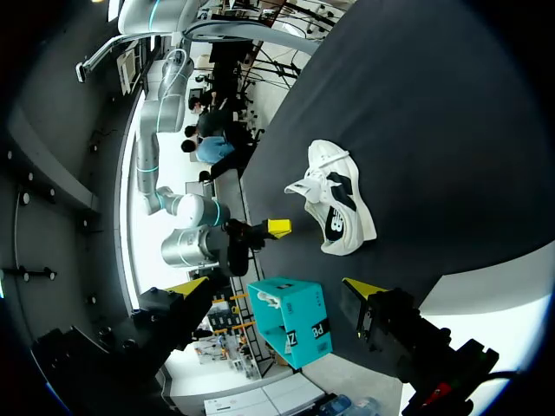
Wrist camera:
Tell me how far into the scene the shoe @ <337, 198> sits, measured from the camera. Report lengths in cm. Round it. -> ~35 centimeters
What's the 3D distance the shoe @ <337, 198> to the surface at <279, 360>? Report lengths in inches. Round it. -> ~140 inches
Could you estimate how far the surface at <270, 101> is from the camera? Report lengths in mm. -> ~2334 millimeters
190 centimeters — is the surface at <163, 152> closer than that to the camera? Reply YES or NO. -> NO
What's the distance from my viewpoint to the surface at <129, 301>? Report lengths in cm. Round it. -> ~203 centimeters
